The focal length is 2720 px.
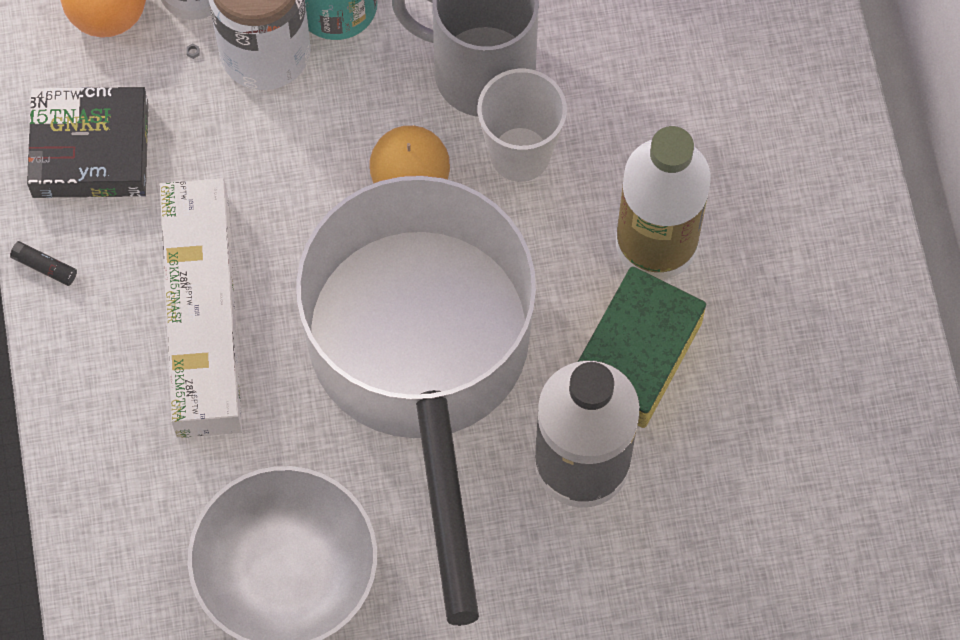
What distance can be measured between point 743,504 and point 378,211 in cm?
34.1

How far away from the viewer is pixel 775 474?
1.977m

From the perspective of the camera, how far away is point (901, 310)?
6.638 ft

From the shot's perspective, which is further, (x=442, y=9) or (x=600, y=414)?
(x=442, y=9)

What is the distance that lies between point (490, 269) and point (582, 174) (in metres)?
0.106

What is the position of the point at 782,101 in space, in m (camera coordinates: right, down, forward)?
(0.232, -0.168, 2.084)

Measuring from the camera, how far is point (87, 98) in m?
2.052

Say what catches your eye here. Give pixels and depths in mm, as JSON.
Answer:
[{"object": "box", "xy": [88, 142], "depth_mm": 2039}, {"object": "bottle", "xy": [663, 204], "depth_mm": 1911}]

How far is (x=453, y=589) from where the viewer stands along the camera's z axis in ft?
5.973

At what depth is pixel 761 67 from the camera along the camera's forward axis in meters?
2.094

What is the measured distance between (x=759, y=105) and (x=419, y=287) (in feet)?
0.986

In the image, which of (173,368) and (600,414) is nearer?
(600,414)

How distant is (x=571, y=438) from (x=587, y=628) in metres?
0.164

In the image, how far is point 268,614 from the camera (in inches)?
76.16

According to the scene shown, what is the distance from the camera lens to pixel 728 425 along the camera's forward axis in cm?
199.1

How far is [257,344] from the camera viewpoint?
2012 mm

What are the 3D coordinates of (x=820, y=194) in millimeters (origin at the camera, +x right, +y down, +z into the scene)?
(258, -95, 2057)
